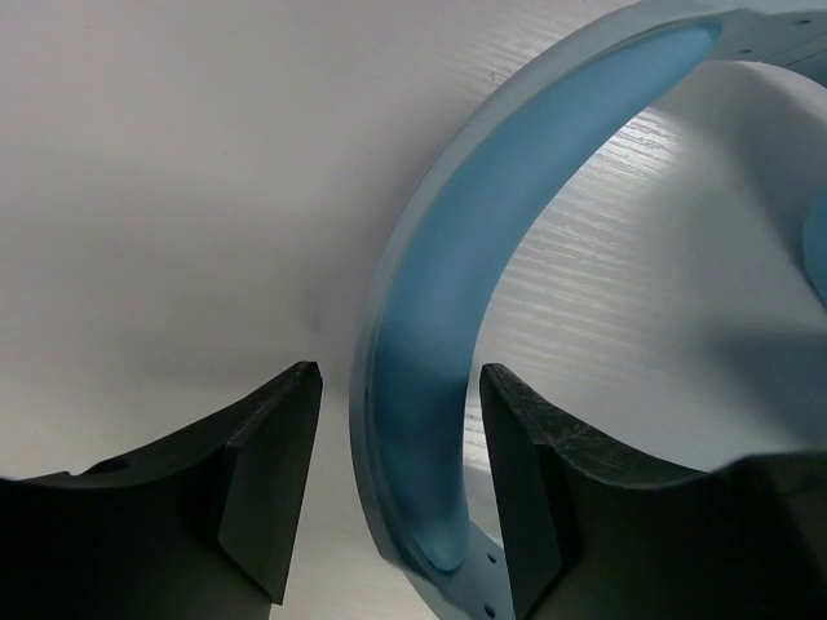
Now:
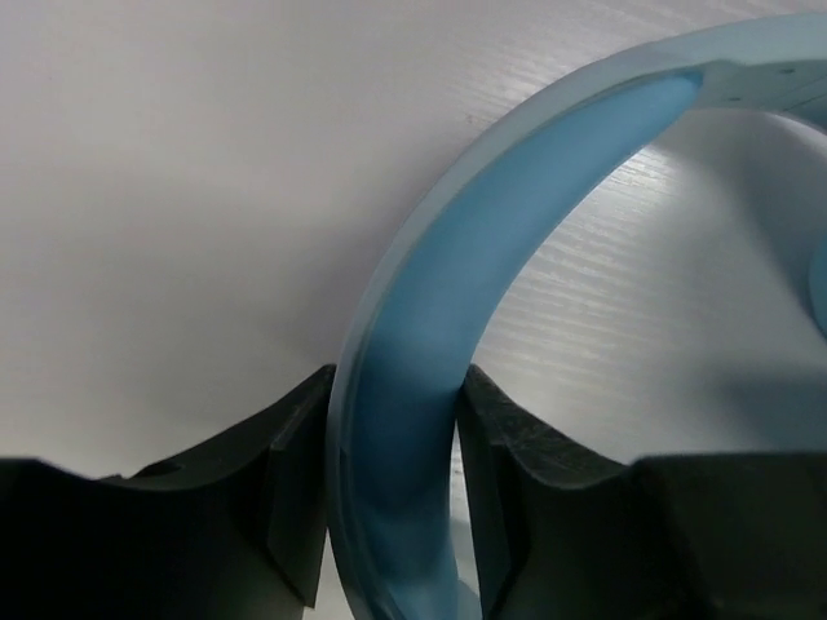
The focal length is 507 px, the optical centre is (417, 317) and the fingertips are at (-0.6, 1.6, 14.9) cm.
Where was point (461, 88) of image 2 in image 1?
[467, 48]
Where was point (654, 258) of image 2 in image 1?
[650, 223]
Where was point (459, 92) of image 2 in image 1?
[463, 52]
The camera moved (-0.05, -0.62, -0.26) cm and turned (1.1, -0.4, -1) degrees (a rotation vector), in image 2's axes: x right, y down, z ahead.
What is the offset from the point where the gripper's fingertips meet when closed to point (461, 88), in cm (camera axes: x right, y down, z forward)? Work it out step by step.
Match in image 1: (467, 48)
Lens distortion: small
With the camera's turn undone = (467, 48) rotated by (-1.1, 0.4, 1) degrees = (475, 61)
Disparity in y = 61 - 88 = -27 px
Pixels from centre = 61 - 317 = -256 px
Depth = (focal length * move down - pixels from centre * move ahead) / disparity = (507 * (-0.62) - (-256) * (-0.26)) / (-27) = (-314.34 - 66.56) / (-27) = -380.9 / (-27) = 14.1 cm
Right of the camera = (x - centre x) * depth / focal length = (461 - 417) * 14.1 / 507 = 1.2 cm
Down from the camera = (y - centre y) * depth / focal length = (88 - 317) * 14.1 / 507 = -6.4 cm
Offset = (right, down, depth) - fingertips = (1.2, -6.4, 14.1) - (-0.6, 1.6, 14.9) = (1.8, -8.0, -0.8) cm
Between the fingers? no
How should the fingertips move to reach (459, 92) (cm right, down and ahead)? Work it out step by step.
Match in image 1: (463, 52)
Lens distortion: small
With the camera's turn undone = (463, 52) rotated by (-1.1, 0.4, 1) degrees = (471, 65)
Disparity in y = 65 - 92 = -27 px
Pixels from centre = 65 - 317 = -252 px
Depth = (focal length * move down - pixels from centre * move ahead) / disparity = (507 * (-0.62) - (-252) * (-0.26)) / (-27) = (-314.34 - 65.52) / (-27) = -379.86 / (-27) = 14.1 cm
Right of the camera = (x - centre x) * depth / focal length = (459 - 417) * 14.1 / 507 = 1.2 cm
Down from the camera = (y - centre y) * depth / focal length = (92 - 317) * 14.1 / 507 = -6.3 cm
Offset = (right, down, depth) - fingertips = (1.2, -6.3, 14.1) - (-0.6, 1.6, 14.9) = (1.8, -7.9, -0.8) cm
Between the fingers? no
